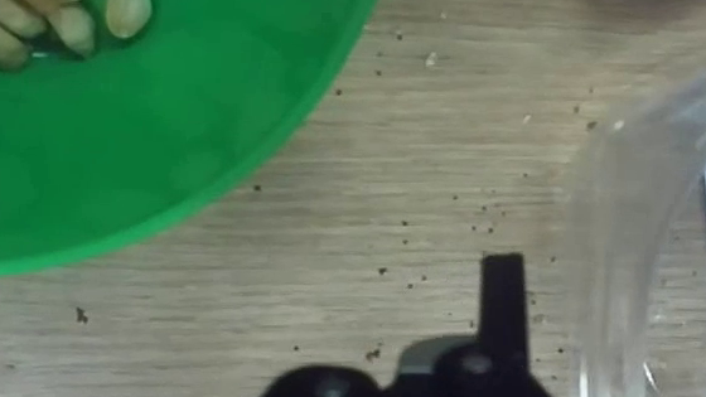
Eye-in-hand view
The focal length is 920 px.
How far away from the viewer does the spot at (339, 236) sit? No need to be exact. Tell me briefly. Maybe 9 in.
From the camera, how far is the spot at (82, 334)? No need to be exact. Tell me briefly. About 10 in.
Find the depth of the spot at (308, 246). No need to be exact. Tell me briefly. The spot at (308, 246) sits about 9 in away.
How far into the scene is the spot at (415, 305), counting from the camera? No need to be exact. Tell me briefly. It's 10 in away.
